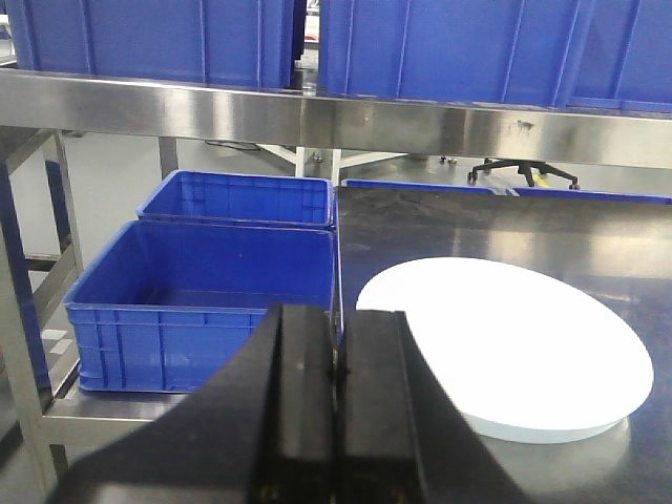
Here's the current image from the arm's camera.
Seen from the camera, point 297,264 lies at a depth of 1175 millimeters.
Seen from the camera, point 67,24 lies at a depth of 558 millimeters.
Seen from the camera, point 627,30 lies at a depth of 585 millimeters.
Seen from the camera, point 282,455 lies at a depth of 77 millimeters.
